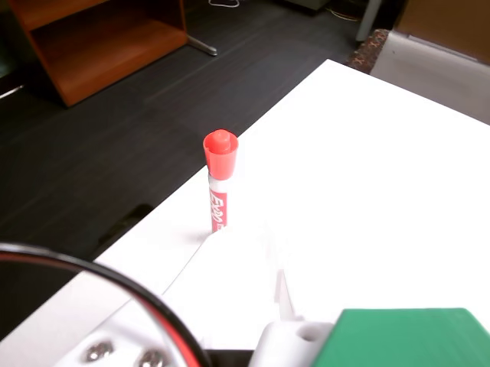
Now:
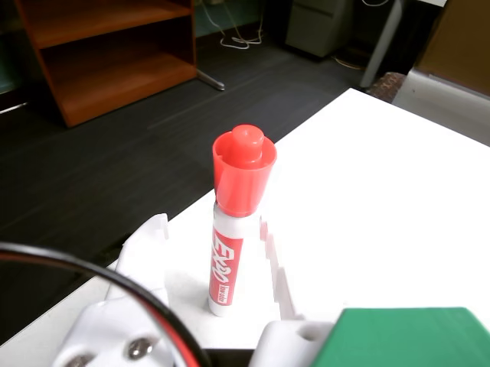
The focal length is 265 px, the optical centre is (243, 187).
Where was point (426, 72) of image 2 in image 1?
[406, 33]
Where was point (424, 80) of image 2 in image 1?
[403, 41]
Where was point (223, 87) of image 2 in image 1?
[215, 52]
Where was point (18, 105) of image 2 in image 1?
[15, 89]
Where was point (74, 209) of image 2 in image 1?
[86, 186]
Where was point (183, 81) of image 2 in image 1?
[174, 48]
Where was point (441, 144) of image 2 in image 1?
[401, 109]
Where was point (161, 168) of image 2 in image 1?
[163, 141]
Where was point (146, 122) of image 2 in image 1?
[142, 96]
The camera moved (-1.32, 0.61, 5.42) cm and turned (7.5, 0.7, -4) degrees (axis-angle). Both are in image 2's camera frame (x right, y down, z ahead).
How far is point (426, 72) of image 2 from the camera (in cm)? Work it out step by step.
Match in image 1: (406, 33)
Lens distortion: small
With the camera's turn undone = (406, 33) rotated by (-7.5, -0.7, 4) degrees = (400, 88)
Disparity in x = 400 - 426 = -26 px
Pixels from centre = 400 - 243 = 157 px
Depth = (focal length * move right - pixels from centre * move ahead) / disparity = (265 * (-1.32) - 157 * 5.42) / (-26) = (-349.8 - 850.94) / (-26) = -1200.74 / (-26) = 46.2 cm
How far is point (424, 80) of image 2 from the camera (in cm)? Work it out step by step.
Match in image 1: (403, 41)
Lens distortion: small
With the camera's turn undone = (403, 41) rotated by (-7.5, -0.7, 4) degrees = (398, 95)
Disparity in x = 398 - 424 = -26 px
Pixels from centre = 398 - 243 = 155 px
Depth = (focal length * move right - pixels from centre * move ahead) / disparity = (265 * (-1.32) - 155 * 5.42) / (-26) = (-349.8 - 840.1) / (-26) = -1189.9 / (-26) = 45.8 cm
